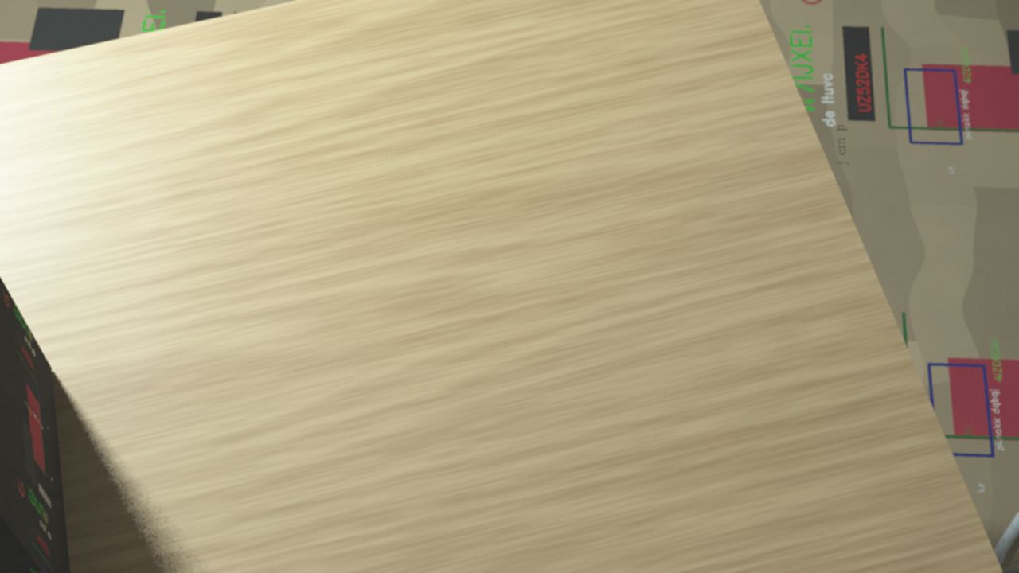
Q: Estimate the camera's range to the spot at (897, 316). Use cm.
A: 104.1 centimetres
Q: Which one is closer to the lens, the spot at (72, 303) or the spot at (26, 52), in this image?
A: The spot at (72, 303)
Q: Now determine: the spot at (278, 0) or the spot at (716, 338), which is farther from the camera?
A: The spot at (278, 0)
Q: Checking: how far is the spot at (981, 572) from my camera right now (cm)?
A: 46.2 centimetres
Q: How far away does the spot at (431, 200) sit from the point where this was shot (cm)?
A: 52.6 centimetres
